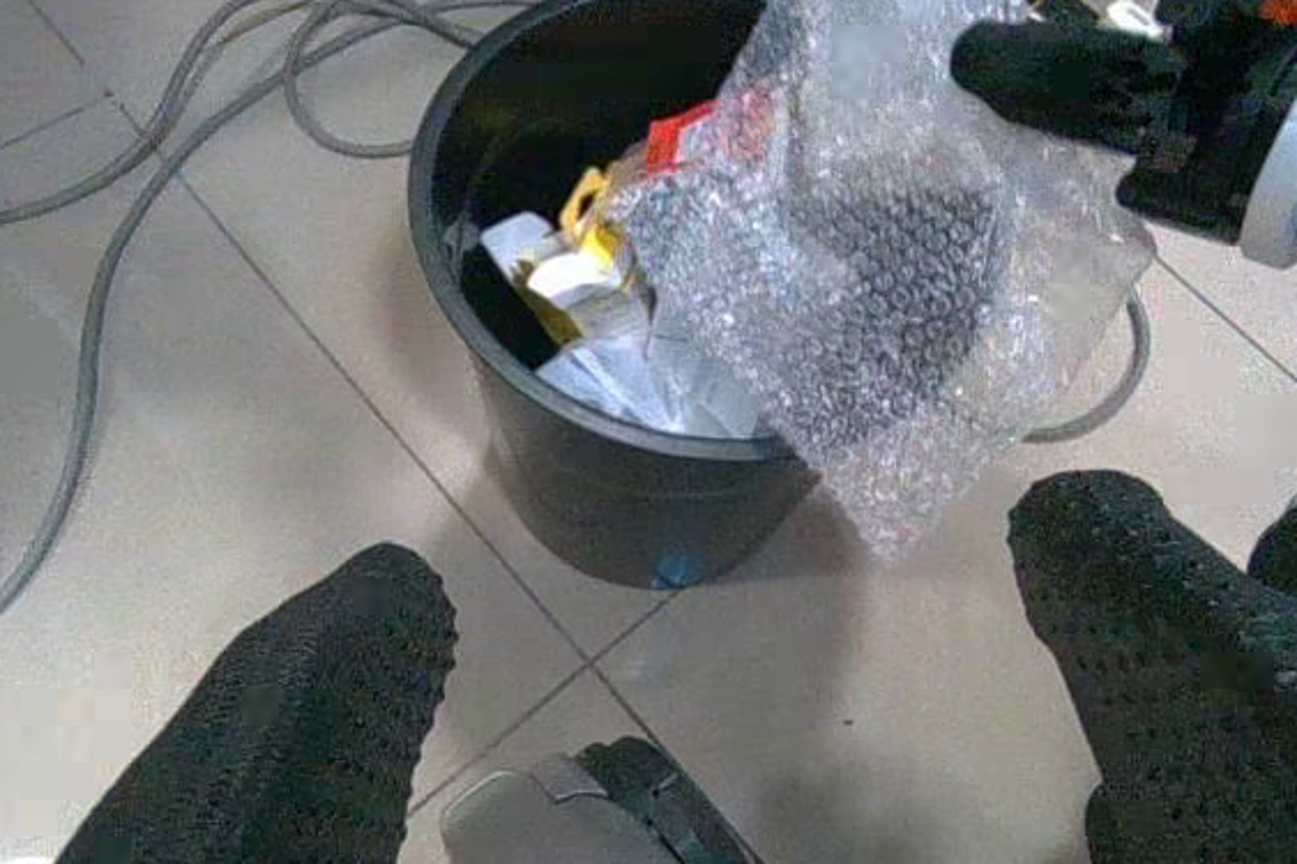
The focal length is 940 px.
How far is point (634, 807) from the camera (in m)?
0.26
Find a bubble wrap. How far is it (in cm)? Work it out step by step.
Location: (906, 263)
Endpoints: (747, 48), (1069, 378)
Apparent size = √((1069 - 747)² + (378 - 48)²) = 461 px
Physical size ≈ 18.1 cm
Distance = focal length · physical size / apparent size = 940 · 18.1 / 461 = 36.9 cm
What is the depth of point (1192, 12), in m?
0.27
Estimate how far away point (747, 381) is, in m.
0.38
